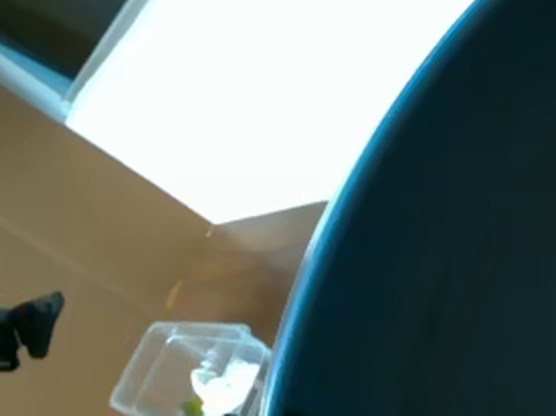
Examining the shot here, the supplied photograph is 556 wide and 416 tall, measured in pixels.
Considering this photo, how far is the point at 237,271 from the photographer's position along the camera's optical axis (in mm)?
1081

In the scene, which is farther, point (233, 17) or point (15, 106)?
point (15, 106)

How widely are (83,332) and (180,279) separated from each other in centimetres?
21.3

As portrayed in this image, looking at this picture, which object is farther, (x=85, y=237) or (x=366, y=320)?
(x=85, y=237)

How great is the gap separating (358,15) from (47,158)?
2.679ft

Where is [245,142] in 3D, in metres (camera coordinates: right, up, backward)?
(-0.047, 0.091, -0.925)

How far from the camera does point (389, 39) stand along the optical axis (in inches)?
23.17

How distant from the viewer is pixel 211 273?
1.189m

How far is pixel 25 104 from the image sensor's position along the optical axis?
47.59 inches

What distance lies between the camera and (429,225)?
0.117 meters

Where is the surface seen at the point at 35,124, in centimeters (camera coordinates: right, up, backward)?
(-45.5, 15.7, -121.3)

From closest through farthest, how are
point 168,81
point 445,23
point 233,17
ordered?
point 445,23, point 233,17, point 168,81

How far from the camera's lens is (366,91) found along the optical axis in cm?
67.7

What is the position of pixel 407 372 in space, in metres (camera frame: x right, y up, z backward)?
(0.023, -0.029, -0.117)

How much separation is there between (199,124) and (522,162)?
0.856 meters

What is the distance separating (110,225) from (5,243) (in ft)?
0.644

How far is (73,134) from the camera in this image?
1.245 m

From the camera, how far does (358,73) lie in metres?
0.657

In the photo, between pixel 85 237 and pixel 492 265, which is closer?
pixel 492 265

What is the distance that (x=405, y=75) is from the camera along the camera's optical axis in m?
0.624

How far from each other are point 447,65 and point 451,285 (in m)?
0.039

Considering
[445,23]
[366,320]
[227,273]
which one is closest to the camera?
[366,320]

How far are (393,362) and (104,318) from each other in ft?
3.886
